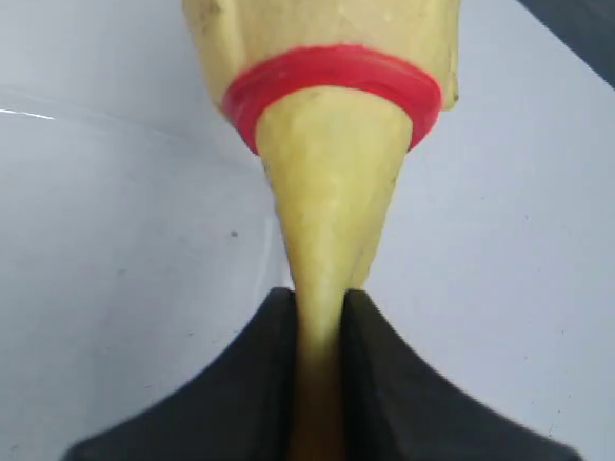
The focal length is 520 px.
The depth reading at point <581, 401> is 30.7cm.
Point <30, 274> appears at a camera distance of 29.1cm.
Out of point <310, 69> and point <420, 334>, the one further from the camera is point <420, 334>.
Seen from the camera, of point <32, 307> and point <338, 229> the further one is point <32, 307>.
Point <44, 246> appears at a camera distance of 29.7cm.
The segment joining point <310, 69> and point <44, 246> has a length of 23.7cm.
